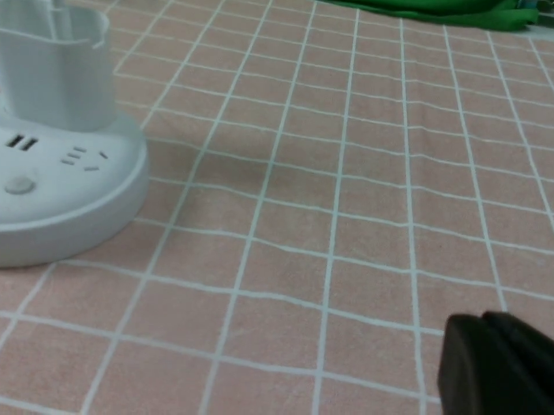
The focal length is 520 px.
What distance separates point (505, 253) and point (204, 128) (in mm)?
225

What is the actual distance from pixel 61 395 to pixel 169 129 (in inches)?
8.28

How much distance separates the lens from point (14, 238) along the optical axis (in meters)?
0.263

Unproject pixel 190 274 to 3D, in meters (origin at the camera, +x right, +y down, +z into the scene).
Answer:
(-0.047, 0.036, 0.284)

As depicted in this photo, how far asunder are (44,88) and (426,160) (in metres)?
0.261

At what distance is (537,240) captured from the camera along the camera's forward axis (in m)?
0.337

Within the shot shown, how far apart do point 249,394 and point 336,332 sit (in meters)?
0.056

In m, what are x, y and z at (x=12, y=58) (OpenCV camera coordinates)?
(-0.145, -0.082, 0.294)

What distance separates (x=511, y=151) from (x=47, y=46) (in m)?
0.337

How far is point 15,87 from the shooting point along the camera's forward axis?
0.306 meters

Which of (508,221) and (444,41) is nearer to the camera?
(508,221)

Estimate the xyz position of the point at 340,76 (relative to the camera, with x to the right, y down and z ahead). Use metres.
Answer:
(0.058, -0.119, 0.478)

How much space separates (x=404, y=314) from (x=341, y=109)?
0.210 metres

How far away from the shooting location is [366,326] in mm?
270

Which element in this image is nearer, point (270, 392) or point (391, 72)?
point (270, 392)

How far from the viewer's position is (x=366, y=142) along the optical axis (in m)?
0.402

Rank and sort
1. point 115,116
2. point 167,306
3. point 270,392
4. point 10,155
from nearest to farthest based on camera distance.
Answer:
point 270,392 → point 167,306 → point 10,155 → point 115,116

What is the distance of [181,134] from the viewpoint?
383 mm

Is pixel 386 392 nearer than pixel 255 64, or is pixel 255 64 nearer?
pixel 386 392

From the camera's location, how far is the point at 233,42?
0.506 meters

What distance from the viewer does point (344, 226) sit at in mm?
327

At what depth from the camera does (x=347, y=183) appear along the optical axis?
36.1 cm

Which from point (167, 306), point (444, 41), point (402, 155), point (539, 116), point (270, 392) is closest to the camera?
point (270, 392)
